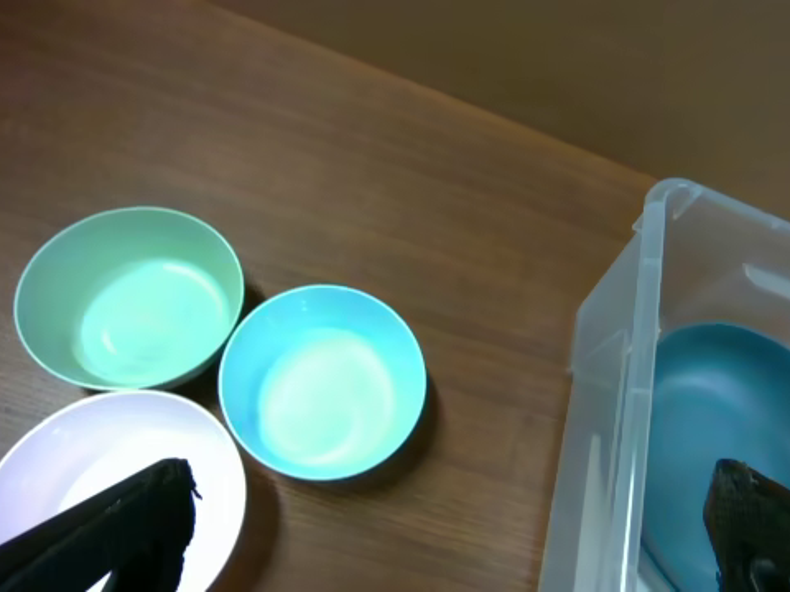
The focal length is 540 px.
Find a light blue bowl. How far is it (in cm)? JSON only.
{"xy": [325, 382], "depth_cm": 36.1}
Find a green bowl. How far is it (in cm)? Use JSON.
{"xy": [129, 296], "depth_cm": 35.5}
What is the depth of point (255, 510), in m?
0.318
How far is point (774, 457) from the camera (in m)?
0.389
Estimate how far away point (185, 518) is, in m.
0.093
